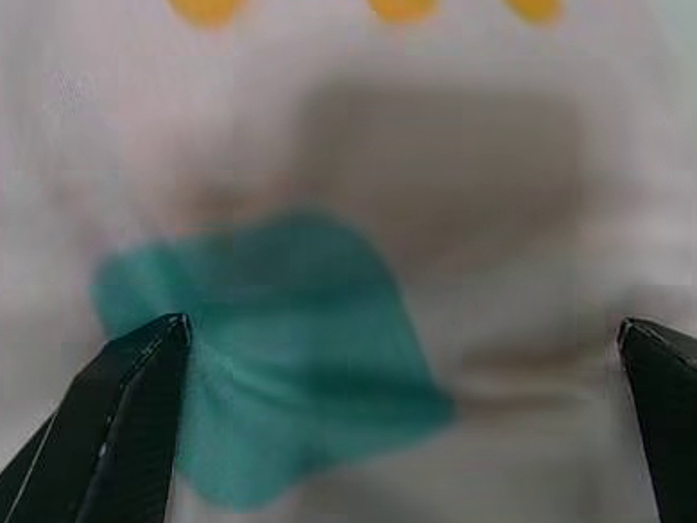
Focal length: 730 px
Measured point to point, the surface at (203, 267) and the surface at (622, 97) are three inches apart.
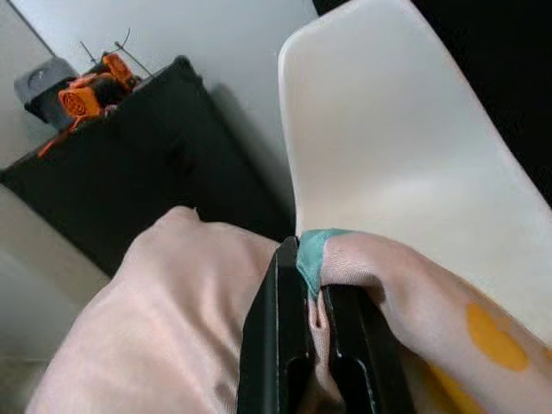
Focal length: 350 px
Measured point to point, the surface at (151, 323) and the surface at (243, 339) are two inches apart.
